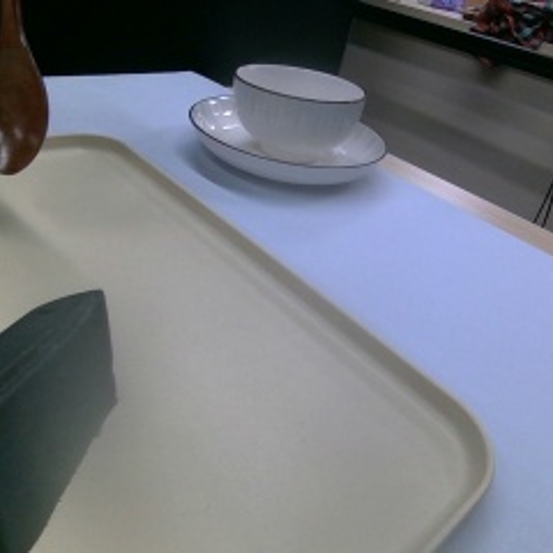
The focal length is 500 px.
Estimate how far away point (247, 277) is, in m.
0.295
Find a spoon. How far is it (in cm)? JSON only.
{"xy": [14, 91], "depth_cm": 26.1}
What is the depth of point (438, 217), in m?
0.424
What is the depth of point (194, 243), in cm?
31.6
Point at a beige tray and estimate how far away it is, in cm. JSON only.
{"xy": [282, 443], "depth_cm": 20.7}
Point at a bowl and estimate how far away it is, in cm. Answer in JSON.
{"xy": [298, 104], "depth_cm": 38.7}
